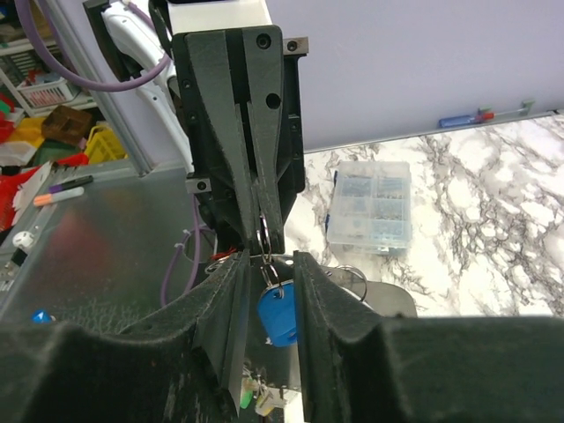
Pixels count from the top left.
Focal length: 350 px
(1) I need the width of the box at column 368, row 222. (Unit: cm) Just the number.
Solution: 13.6
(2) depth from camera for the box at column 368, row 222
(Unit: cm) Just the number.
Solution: 59.2
